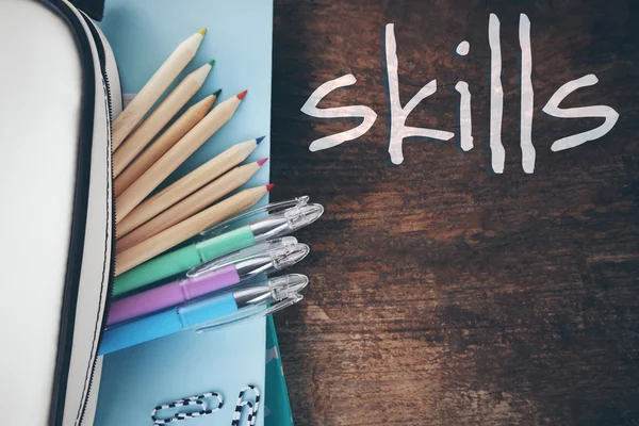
Query: Please tell me the depth of the pen clip at pixel <242, 255> as seen from the camera. Report lengths in m. Just the number.
Result: 0.379
Query: Please tell me the depth of the pink pen at pixel <209, 279> as seen from the camera. Report lengths in m. Just the number.
Result: 0.371
Query: Please tell me the depth of the ballpoint pen at pixel <208, 312> as seen from the camera. Report lengths in m. Just the number.
Result: 0.371
Query: Please tell me the depth of the point at <420, 244> as seen from the camera. Report lengths in m. Just the number.
Result: 0.449
Query: Please tell me the depth of the wooden colored pencil at pixel <189, 228> as seen from the camera. Report lengths in m. Just the number.
Result: 0.373
